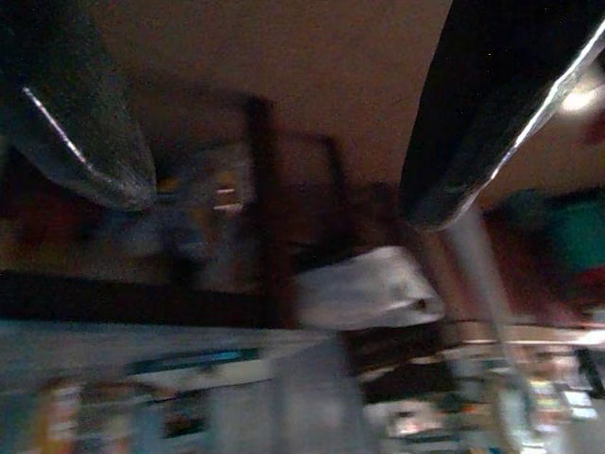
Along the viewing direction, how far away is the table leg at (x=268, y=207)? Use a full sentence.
Measured from the camera, the table leg at (x=268, y=207) is 0.880 meters away.

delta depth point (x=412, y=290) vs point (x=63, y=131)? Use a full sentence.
Depth-wise, point (x=412, y=290) exceeds point (x=63, y=131) by 1.027 meters.

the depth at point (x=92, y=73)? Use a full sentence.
The estimated depth of point (x=92, y=73) from the camera is 0.074 meters.

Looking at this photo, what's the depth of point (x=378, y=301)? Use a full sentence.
Point (x=378, y=301) sits 1.048 meters from the camera.

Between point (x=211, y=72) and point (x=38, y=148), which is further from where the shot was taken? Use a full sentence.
Comparing point (x=38, y=148) with point (x=211, y=72), the object at greater depth is point (x=211, y=72).

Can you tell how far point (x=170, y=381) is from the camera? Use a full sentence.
From the viewpoint of this photo, point (x=170, y=381) is 0.838 meters away.

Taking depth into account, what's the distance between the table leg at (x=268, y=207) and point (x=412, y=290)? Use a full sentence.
A string stretched from the table leg at (x=268, y=207) to point (x=412, y=290) would measure 0.499 meters.

